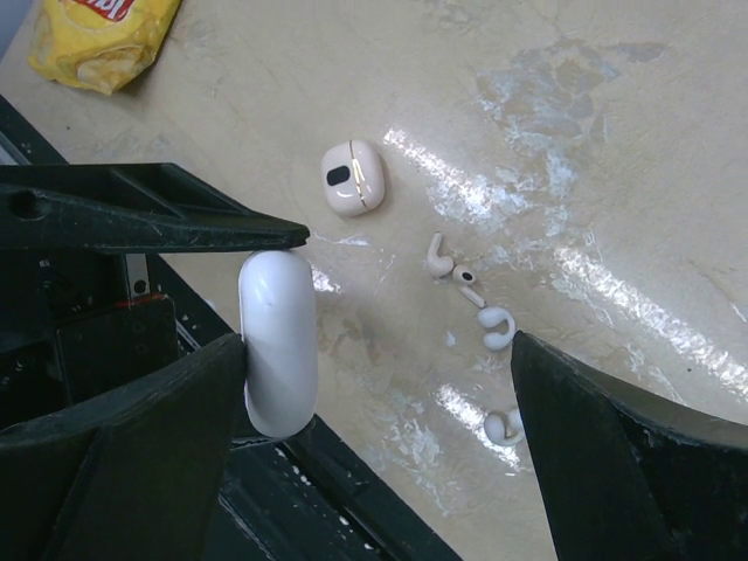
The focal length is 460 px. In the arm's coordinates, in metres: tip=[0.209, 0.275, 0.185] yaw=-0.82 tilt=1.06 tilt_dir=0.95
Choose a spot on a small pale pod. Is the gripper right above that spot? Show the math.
Small pale pod: pixel (353, 178)
Where the gripper would land: (469, 349)
Gap right in the image ≈ -0.073 m
Gap up in the image ≈ 0.118 m
Image right, in the arm's axes = (cos(yaw), sin(yaw)) = (cos(-0.82), sin(-0.82)) = (0.682, -0.731)
Image up, in the arm's axes = (-sin(yaw), cos(yaw)) = (0.731, 0.682)
Move = gap right · image right + gap up · image up = -0.073 · (0.682, -0.731) + 0.118 · (0.731, 0.682) = (0.036, 0.134) m
New position = tip + move = (0.209, 0.275) + (0.036, 0.134) = (0.245, 0.409) m
Distance to move = √(0.036² + 0.134²) = 0.139 m
Lined up (within 0.02 m)? 0.139 ≥ 0.02, so no
